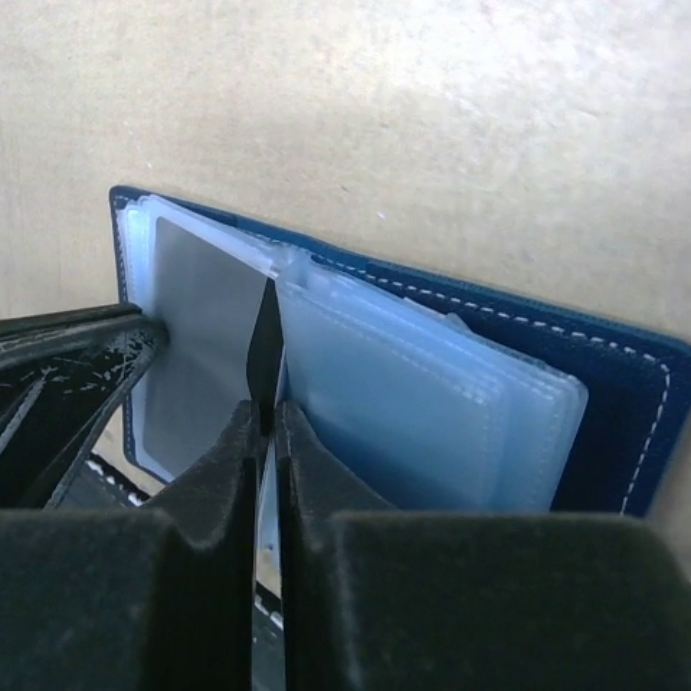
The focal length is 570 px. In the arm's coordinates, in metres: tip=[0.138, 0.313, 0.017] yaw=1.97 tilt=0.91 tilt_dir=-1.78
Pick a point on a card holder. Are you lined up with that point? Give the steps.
Card holder: pixel (639, 377)
Spot straight below the gripper: (289, 403)
Error right in the picture ≈ 0.078 m
Error up in the picture ≈ 0.036 m
Picture right, in the arm's axes = (cos(yaw), sin(yaw)) = (cos(1.97), sin(1.97)) = (-0.389, 0.921)
Picture up, in the arm's axes = (-sin(yaw), cos(yaw)) = (-0.921, -0.389)
Move = error right * picture right + error up * picture up = 0.078 * (-0.389, 0.921) + 0.036 * (-0.921, -0.389) = (-0.063, 0.058) m
Target = tip + move = (0.138, 0.313) + (-0.063, 0.058) = (0.075, 0.371) m
Length of the move = sqrt((-0.063)^2 + 0.058^2) = 0.086 m
Lined up (within 0.02 m)? 0.086 >= 0.02, so no
